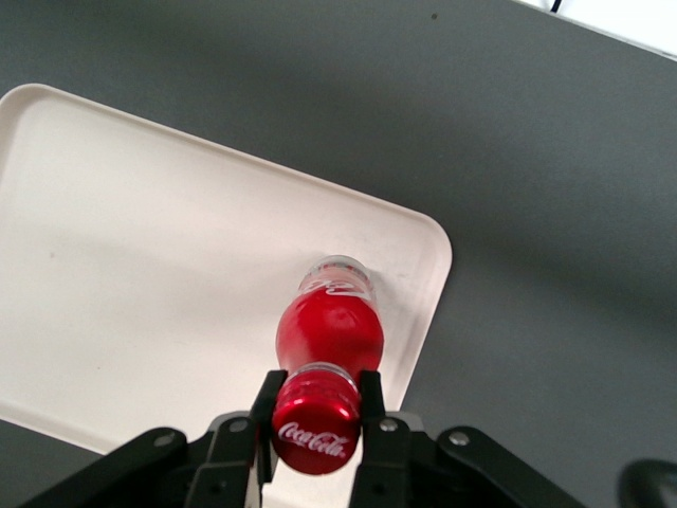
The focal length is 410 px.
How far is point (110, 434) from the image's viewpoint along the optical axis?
0.329 metres

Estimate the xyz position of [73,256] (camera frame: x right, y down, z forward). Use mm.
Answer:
(-216, 2, 324)

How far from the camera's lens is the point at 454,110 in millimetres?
319

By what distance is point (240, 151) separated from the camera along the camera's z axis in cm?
32.0

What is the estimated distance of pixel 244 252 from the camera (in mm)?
323

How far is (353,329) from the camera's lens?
162 millimetres

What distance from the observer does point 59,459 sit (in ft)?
1.083

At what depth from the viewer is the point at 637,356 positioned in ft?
1.073

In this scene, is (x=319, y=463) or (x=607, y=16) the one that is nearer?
(x=319, y=463)

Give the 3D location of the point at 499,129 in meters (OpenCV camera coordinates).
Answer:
(0.123, -0.098, 0.319)

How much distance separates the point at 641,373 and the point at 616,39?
266 mm

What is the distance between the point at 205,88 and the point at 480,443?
316mm

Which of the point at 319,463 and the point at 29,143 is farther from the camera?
the point at 29,143

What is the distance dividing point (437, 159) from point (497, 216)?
2.59 inches

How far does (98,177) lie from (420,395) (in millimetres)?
311

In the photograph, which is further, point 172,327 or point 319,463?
point 172,327

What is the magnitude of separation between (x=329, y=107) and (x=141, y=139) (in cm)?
15.1

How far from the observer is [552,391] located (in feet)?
1.076

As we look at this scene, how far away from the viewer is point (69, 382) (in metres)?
0.328

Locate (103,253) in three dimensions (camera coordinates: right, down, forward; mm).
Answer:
(-192, -1, 324)

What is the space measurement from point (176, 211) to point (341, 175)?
5.27 inches
